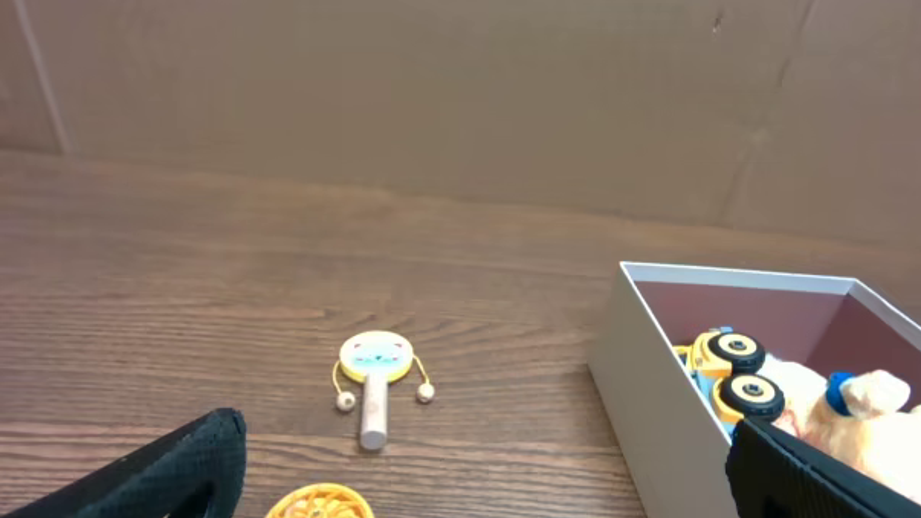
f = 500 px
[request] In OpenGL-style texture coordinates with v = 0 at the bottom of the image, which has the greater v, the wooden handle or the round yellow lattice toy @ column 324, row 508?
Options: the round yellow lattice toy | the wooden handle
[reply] the wooden handle
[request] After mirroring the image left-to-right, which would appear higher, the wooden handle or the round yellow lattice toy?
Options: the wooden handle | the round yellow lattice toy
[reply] the wooden handle
